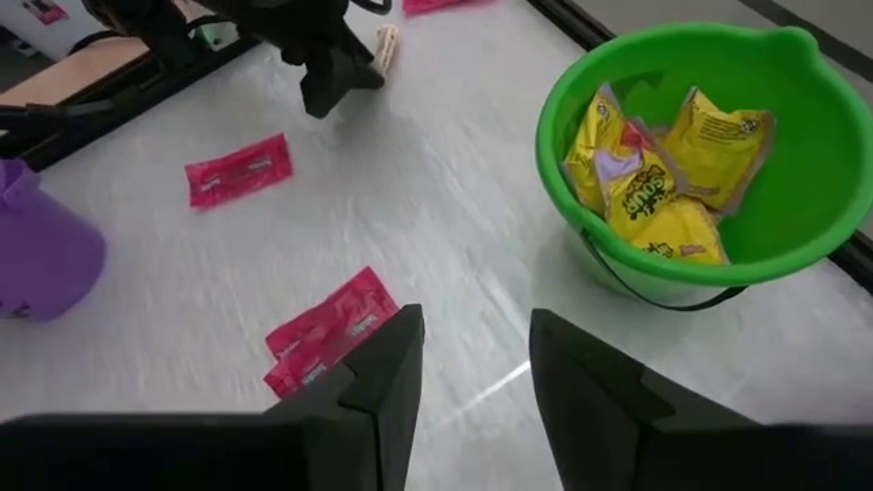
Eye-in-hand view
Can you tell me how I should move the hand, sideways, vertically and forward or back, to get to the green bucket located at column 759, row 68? Right by 18.2 centimeters / up by 6.4 centimeters / forward by 18.9 centimeters.
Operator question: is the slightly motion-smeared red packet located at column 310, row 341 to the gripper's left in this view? Yep.
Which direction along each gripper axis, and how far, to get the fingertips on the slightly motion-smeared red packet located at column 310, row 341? Left by 11.7 centimeters / down by 14.7 centimeters / forward by 22.0 centimeters.
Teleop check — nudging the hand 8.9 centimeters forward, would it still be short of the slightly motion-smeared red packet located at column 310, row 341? Yep.
